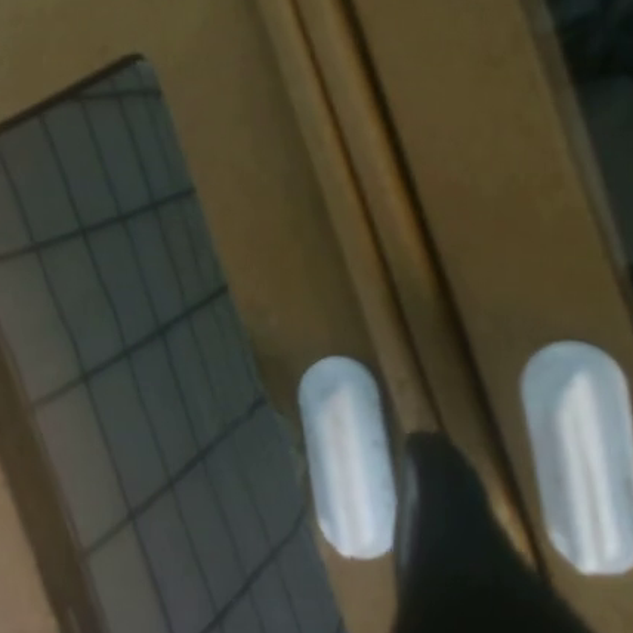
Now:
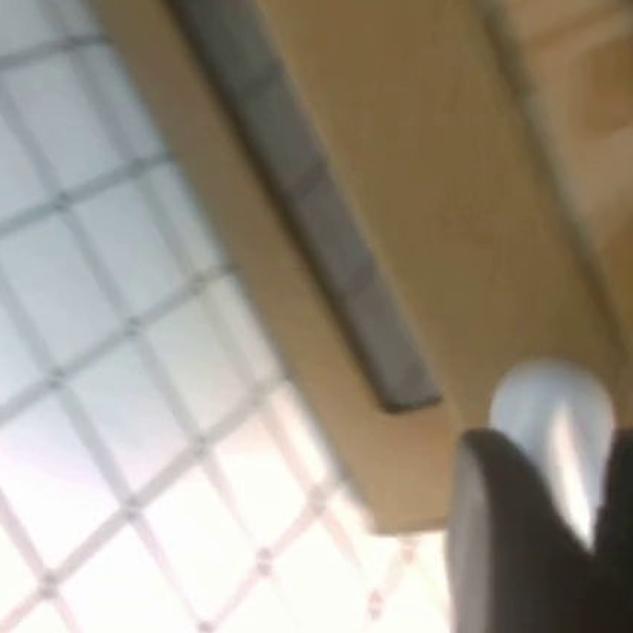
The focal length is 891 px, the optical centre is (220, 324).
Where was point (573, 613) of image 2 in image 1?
on the gripper
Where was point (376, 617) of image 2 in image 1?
out of view
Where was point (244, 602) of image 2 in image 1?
out of view
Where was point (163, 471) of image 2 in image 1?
out of view
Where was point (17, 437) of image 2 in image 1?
out of view
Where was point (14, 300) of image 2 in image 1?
out of view
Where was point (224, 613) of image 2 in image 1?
out of view
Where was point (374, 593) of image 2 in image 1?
out of view
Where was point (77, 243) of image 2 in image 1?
out of view
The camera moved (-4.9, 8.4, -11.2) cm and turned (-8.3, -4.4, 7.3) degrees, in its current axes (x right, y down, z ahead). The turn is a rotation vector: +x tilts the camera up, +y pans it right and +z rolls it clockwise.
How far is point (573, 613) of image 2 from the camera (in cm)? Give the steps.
In image 1: it moves with the camera, so can't triangulate
Depth ≈ 7.2 cm
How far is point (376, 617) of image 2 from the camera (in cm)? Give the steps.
In image 1: out of view, so can't triangulate
Depth ≈ 36.1 cm
